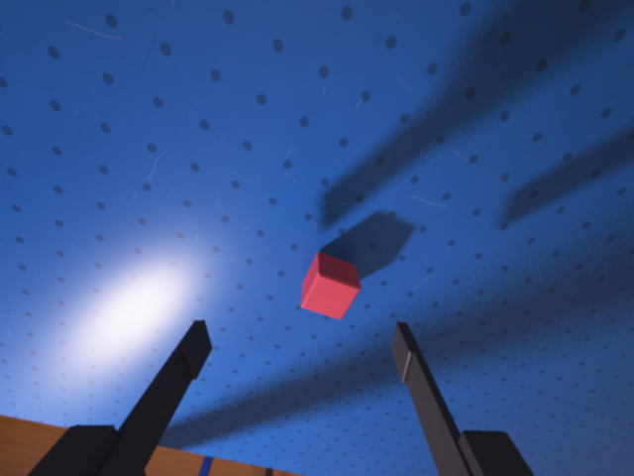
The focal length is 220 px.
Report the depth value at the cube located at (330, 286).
Its depth is about 13.0 cm.
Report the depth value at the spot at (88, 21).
Its depth is about 10.1 cm.
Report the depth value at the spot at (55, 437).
Its depth is about 143.1 cm.
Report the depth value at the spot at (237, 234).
Its depth is about 14.7 cm.
